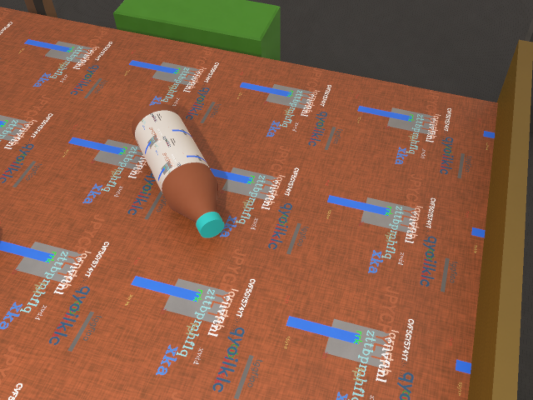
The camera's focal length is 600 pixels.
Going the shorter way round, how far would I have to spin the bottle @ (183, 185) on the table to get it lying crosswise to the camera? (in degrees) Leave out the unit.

64

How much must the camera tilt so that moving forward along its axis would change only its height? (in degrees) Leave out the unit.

40

